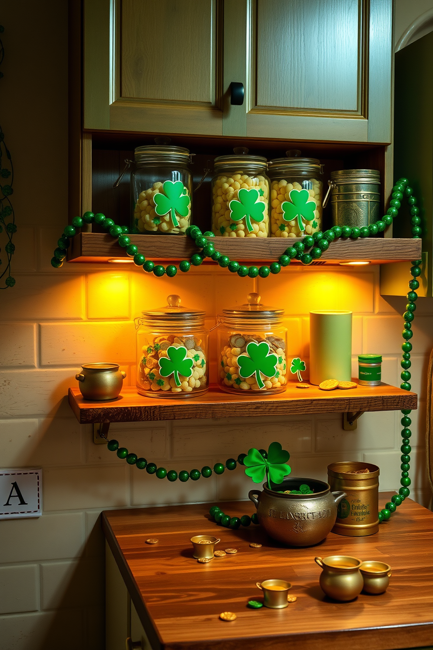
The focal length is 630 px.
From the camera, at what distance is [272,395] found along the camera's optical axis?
153 centimetres

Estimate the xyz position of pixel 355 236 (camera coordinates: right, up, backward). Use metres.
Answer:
(0.32, 0.21, -1.47)

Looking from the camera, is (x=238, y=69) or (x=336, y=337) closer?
(x=238, y=69)

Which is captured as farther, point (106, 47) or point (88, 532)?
point (88, 532)

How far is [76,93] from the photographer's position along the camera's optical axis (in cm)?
143

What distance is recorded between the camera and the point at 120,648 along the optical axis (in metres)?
1.46

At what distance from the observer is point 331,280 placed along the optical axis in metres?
1.80

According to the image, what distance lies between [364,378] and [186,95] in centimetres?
84

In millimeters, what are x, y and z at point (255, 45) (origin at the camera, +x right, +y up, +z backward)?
(87, 619, -1406)

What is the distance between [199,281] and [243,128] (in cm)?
45

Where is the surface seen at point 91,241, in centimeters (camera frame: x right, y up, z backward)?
(-26, 18, -135)

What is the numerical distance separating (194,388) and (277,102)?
0.68 metres

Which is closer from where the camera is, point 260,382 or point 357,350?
point 260,382

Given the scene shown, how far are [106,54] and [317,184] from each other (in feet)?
1.83

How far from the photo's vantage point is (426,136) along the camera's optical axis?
5.15 feet

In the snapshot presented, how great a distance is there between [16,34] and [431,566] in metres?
1.58

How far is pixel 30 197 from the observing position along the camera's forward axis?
5.25 feet

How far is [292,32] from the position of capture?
4.68ft

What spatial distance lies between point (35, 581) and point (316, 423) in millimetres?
864

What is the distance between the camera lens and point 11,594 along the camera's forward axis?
163 centimetres

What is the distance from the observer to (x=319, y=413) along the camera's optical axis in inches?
65.4
